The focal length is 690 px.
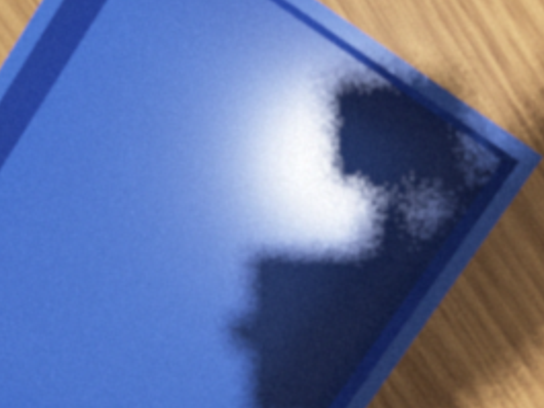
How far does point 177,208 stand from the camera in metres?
0.281

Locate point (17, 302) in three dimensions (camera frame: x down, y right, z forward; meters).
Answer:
(0.040, -0.102, 0.293)

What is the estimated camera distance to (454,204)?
266mm

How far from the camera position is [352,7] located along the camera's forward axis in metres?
0.269

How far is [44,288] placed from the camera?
11.44 inches

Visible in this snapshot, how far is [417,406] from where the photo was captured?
277 mm

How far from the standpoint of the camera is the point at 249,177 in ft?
0.906

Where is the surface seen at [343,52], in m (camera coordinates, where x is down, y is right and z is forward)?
(-0.059, 0.028, 0.267)

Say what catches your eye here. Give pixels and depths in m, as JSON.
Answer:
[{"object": "tray", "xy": [169, 245], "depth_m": 0.282}]

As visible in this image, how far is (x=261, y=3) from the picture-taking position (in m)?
0.270

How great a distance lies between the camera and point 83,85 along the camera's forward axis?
28.2 centimetres

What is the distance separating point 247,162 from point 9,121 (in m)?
0.089
